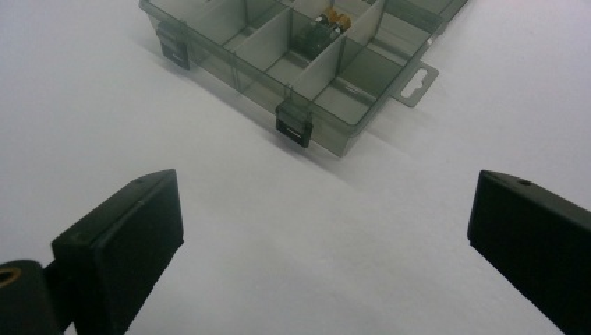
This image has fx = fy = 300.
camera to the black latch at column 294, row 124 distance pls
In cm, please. roughly 19.5 centimeters
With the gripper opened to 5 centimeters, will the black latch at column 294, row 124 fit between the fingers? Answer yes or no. yes
